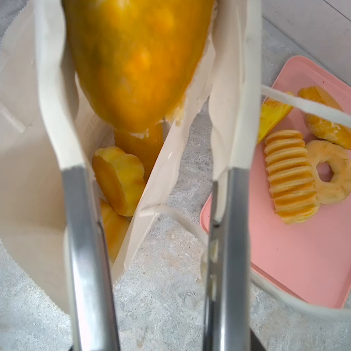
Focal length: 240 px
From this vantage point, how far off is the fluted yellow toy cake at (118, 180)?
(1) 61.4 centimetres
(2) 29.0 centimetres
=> (2) 29.0 centimetres
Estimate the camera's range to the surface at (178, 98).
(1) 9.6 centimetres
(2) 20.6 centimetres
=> (1) 9.6 centimetres
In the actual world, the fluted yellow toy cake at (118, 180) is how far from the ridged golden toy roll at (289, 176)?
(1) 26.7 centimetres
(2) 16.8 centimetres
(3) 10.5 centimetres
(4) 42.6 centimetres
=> (1) 26.7 centimetres
